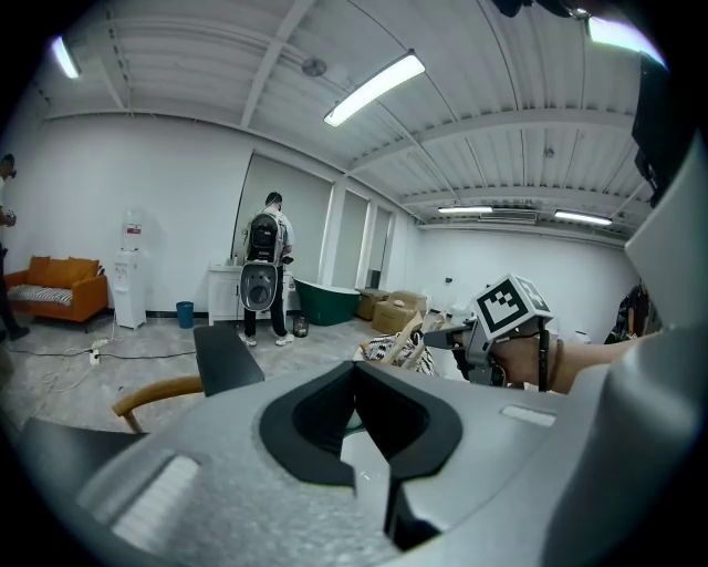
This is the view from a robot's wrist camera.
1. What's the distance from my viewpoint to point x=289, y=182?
2510 mm
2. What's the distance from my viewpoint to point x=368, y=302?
3042 mm
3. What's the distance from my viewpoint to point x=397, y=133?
1834 mm
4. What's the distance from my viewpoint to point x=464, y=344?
215 mm
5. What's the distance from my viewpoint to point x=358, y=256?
3795 mm
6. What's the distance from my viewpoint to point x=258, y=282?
1452 mm
